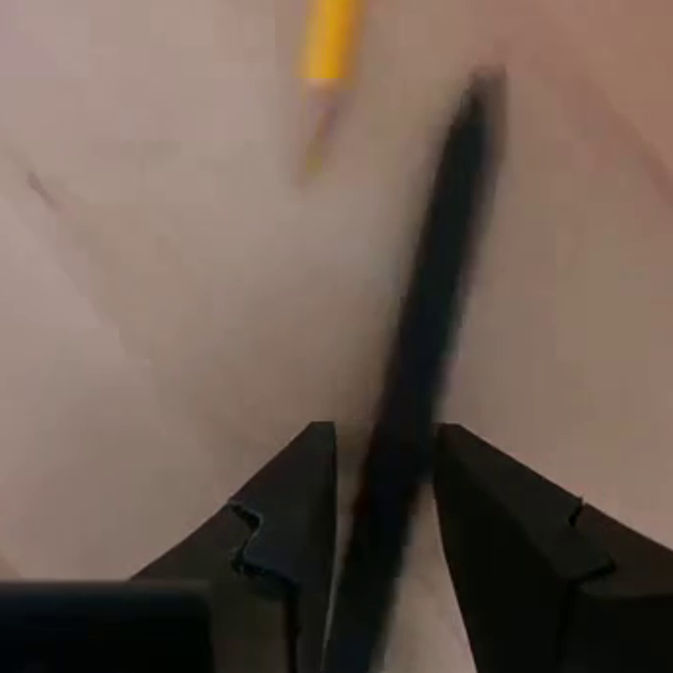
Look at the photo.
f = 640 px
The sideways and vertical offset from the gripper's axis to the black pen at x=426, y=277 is 5 millimetres right and 27 millimetres up.
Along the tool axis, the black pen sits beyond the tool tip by 10 millimetres.
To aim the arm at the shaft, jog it 0 millimetres left and 2 millimetres up.
